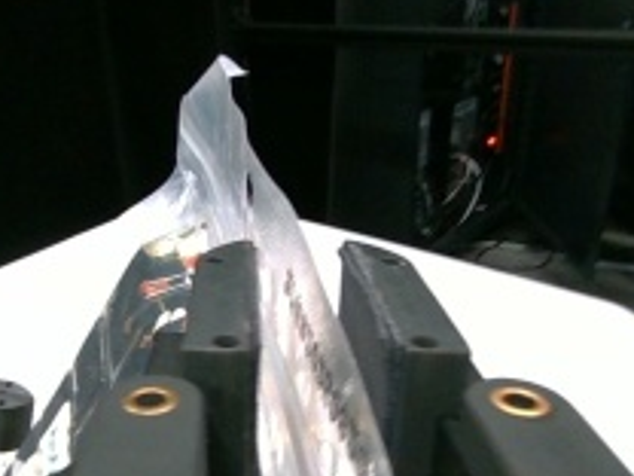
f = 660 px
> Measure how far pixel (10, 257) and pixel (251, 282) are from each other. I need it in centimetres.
Somewhere around 141.2 centimetres.
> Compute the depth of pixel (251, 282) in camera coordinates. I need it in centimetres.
It's roughly 9.8 centimetres from the lens.
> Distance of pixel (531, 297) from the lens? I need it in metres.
0.508 metres from the camera.
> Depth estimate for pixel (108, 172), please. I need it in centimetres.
151.2 centimetres, roughly.
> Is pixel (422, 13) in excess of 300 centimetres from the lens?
no
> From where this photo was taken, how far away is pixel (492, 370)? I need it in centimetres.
It's about 42.5 centimetres away.
